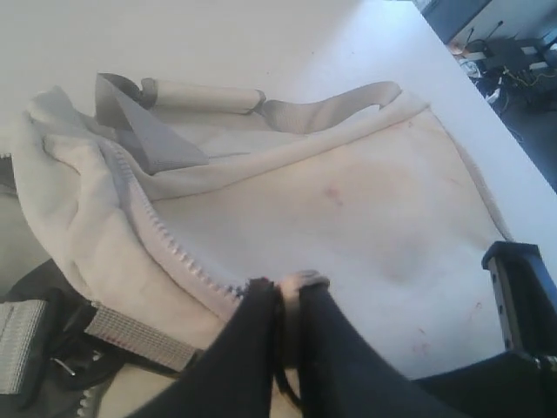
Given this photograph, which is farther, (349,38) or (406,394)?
(349,38)

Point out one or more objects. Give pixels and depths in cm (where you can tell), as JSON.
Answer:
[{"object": "cream duffel bag", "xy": [365, 199]}, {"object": "grey webbing strap", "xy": [330, 108]}, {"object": "white table", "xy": [261, 44], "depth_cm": 57.9}, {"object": "unjoined zipper teeth", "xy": [178, 252]}]

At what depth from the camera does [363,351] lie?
0.263 feet

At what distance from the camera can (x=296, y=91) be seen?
0.56m

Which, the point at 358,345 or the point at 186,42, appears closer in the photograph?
the point at 358,345

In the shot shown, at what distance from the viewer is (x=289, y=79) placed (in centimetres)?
56.5

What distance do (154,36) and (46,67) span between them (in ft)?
0.43

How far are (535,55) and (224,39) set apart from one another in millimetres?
3028

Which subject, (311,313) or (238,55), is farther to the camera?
(238,55)

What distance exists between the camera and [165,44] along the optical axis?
1.625 ft

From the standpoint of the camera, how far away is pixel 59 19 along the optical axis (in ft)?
1.47

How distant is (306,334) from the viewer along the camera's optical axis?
8.8cm

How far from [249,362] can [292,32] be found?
613mm

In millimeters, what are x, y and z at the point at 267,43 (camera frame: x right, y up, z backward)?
(-13, 199, -587)

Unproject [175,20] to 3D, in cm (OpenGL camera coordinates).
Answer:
(-12.4, 20.6, -52.5)

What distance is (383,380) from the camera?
0.07 metres

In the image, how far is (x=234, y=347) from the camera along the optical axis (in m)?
0.08
